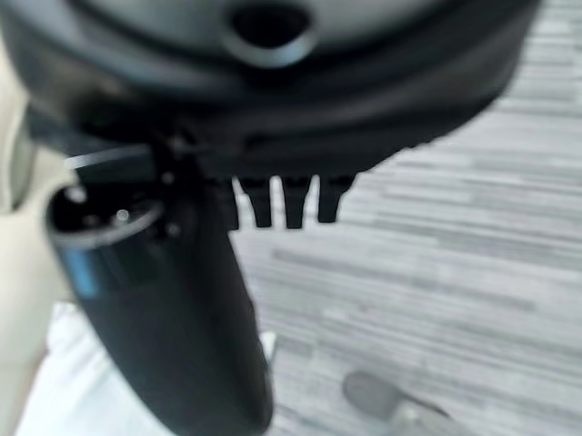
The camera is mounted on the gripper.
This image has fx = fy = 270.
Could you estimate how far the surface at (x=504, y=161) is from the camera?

671 millimetres or so.

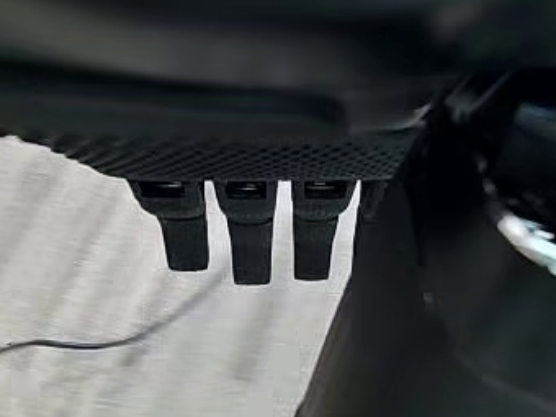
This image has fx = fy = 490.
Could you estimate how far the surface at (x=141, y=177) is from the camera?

104 millimetres or so.

